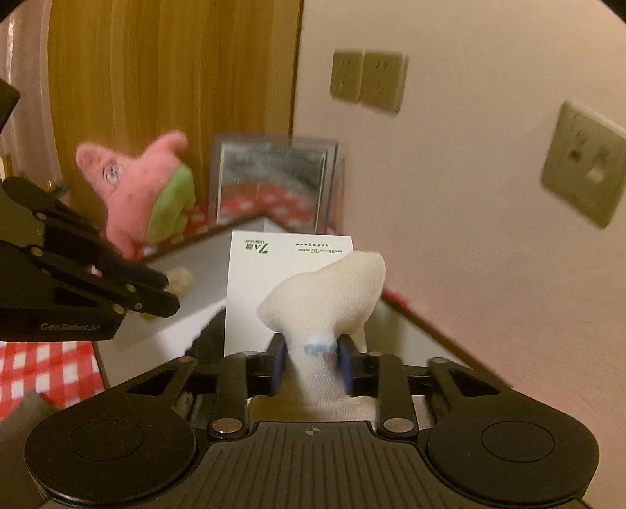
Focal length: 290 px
(1) Give the depth of the point at 175,247 relative to the camera. Use metres. Format: JSON
Solution: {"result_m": 0.307}
(2) Give the depth of the point at 353,94 relative to the camera. Use metres. Format: JSON
Solution: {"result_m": 0.397}
(3) Give the depth of the point at 462,325 relative to the camera. Use metres. Format: JSON
Solution: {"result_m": 0.341}
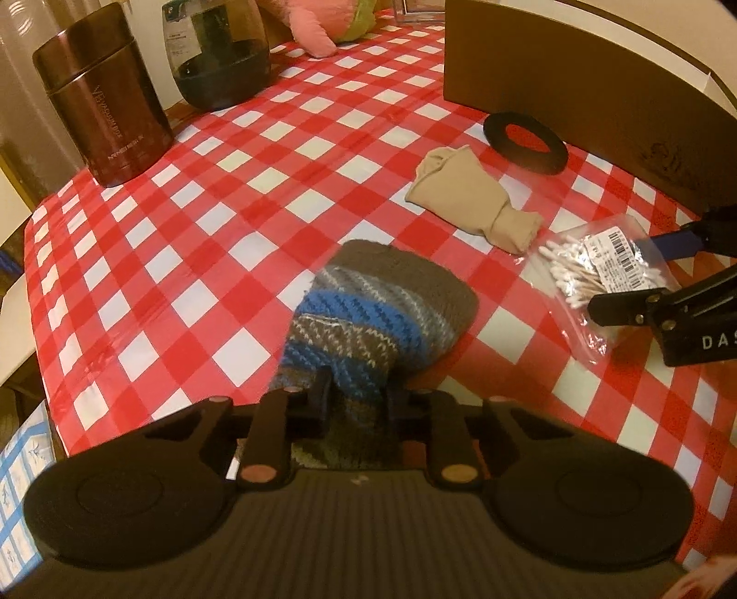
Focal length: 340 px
(4) Give the depth of the point at 208,332 relative to the camera. Use metres. Format: JSON
Solution: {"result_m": 0.198}
(5) Give the depth of the point at 644,398 relative to the camera. Use metres. Format: JSON
Solution: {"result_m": 0.148}
(6) Give the depth of the point at 144,262 relative to the camera. Use metres. Format: JSON
Solution: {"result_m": 0.233}
